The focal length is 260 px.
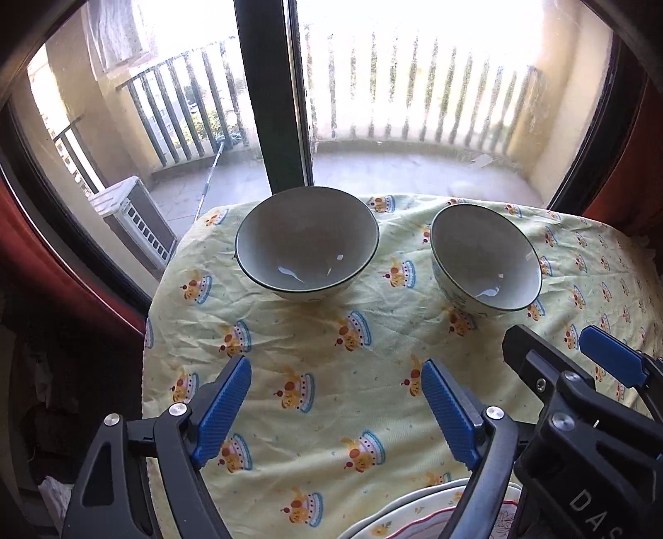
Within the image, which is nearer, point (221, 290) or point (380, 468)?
point (380, 468)

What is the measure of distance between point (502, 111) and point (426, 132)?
2.428 feet

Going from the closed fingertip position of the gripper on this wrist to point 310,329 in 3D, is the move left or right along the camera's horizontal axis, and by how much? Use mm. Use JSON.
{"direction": "left", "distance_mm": 22}

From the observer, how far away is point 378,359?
0.231 meters

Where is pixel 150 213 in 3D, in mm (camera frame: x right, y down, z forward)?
(-1023, -425, 1101)

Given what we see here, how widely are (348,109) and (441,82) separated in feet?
2.462

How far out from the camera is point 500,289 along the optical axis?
22.5 cm

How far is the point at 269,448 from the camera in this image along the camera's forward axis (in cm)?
18.9

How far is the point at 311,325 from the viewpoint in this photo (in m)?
0.249

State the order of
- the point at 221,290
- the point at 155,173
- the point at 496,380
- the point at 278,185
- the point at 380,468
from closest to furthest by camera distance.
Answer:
the point at 380,468 < the point at 496,380 < the point at 221,290 < the point at 278,185 < the point at 155,173

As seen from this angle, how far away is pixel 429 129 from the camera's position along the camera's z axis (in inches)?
64.72

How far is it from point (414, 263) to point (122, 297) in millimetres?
1144

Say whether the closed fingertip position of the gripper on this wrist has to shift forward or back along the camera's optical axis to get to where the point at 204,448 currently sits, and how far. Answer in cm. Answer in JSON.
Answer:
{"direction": "back", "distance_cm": 6.7}

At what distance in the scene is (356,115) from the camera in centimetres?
158.4

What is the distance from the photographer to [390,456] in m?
0.182

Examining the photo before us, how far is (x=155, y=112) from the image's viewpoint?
130.0cm

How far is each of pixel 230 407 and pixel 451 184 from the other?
1.835m

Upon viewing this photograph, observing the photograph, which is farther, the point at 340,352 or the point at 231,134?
the point at 231,134

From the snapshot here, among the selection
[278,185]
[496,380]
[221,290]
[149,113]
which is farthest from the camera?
[149,113]

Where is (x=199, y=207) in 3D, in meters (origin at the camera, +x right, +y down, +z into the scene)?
(-0.889, -0.541, 1.455)

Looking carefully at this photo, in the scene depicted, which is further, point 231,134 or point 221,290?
point 231,134

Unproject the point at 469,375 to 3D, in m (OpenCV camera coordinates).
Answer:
(0.133, 0.084, 0.217)

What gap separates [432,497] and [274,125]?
523 mm

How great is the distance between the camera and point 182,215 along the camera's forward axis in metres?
1.445

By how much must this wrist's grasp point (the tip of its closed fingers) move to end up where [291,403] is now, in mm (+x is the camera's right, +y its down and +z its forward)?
(-38, 68, 81)

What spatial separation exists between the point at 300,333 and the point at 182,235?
58.63 inches

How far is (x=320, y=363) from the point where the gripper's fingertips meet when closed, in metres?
0.105
